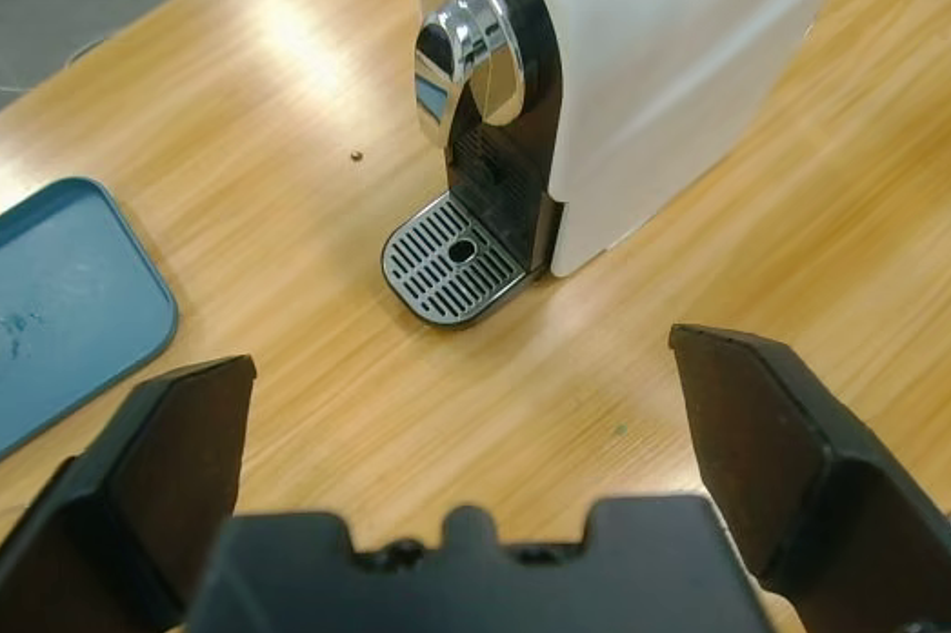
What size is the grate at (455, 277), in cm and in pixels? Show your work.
Real span ≈ 8.4 cm
Edges: (405, 222), (486, 310)
Span in the image = sqrt((486 - 405)^2 + (310 - 222)^2) = 120 px
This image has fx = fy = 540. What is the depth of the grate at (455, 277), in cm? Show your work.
Depth = focal length * real span / span in the image = 540 * 8.4 / 120 = 37.8 cm
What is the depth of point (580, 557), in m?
0.054
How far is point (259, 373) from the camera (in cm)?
37.3
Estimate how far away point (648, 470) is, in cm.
34.6
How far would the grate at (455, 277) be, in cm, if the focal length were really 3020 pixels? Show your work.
Depth = focal length * real span / span in the image = 3020 * 8.4 / 120 = 211.4 cm
